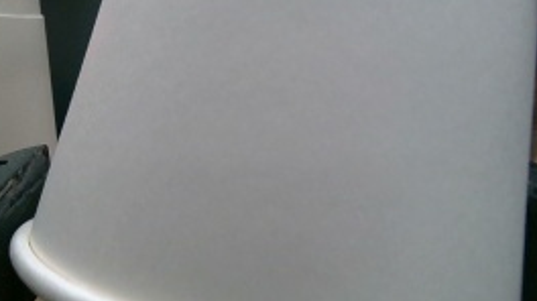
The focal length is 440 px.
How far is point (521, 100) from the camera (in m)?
0.065
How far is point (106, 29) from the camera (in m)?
0.073
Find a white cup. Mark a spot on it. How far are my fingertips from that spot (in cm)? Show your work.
Where the fingertips would meet: pixel (244, 166), depth ≈ 11.2 cm
White cup: pixel (302, 149), depth ≈ 5.8 cm
Ahead = object depth - fingertip depth = 5.8 - 11.2 = -5.4 cm
Right of the fingertips ≈ 0.3 cm
Down from the fingertips ≈ -0.3 cm
Total distance = sqrt(ahead^2 + right^2 + down^2) = sqrt((-5.4)^2 + 0.3^2 + (-0.3)^2) = 5.4 cm
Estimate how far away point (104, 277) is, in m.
0.064
